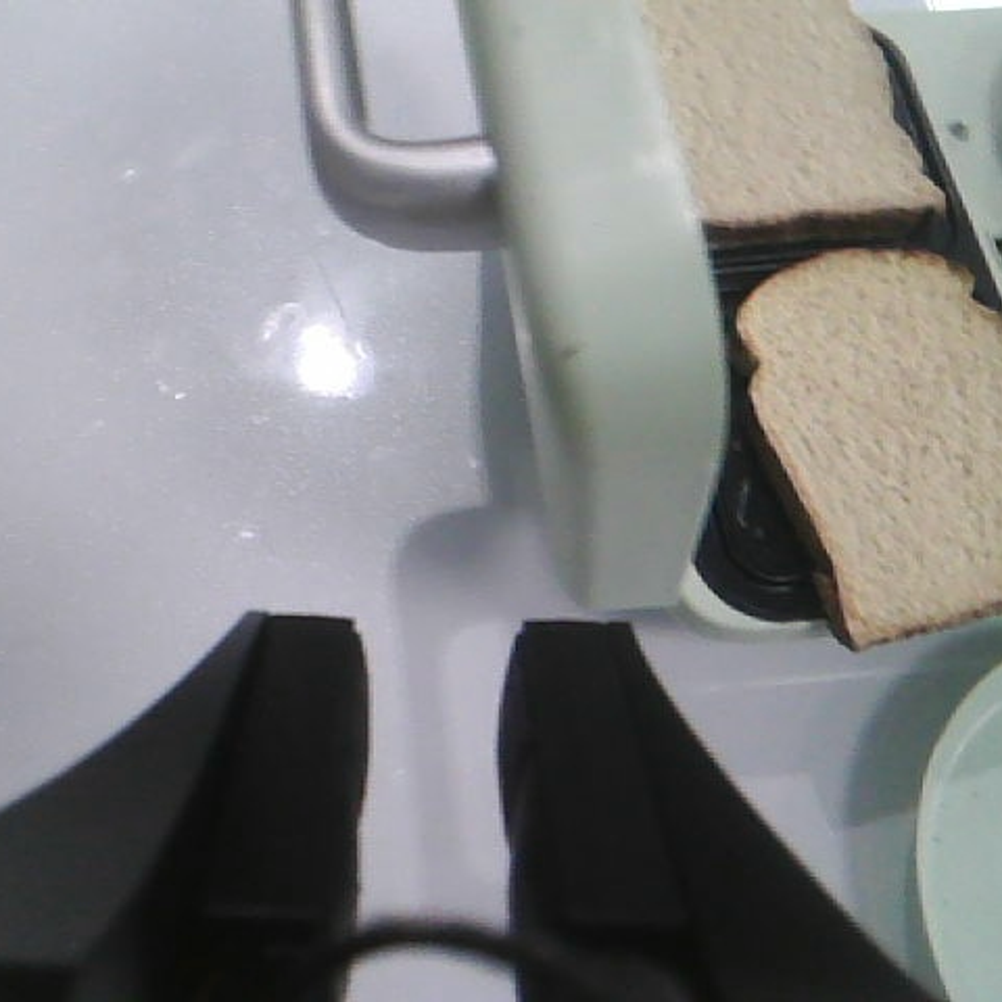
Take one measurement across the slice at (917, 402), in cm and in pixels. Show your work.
Real span ≈ 13.9 cm
Endpoints: (863, 252), (993, 611)
Span in the image = √((993 - 863)² + (611 - 252)²) = 382 px
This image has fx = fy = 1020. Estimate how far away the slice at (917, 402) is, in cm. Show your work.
Depth = focal length · real span / span in the image = 1020 · 13.9 / 382 = 37.1 cm
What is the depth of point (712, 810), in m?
0.084
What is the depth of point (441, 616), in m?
0.399
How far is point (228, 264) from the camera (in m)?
0.462
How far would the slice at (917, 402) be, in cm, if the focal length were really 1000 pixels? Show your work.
Depth = focal length · real span / span in the image = 1000 · 13.9 / 382 = 36.4 cm
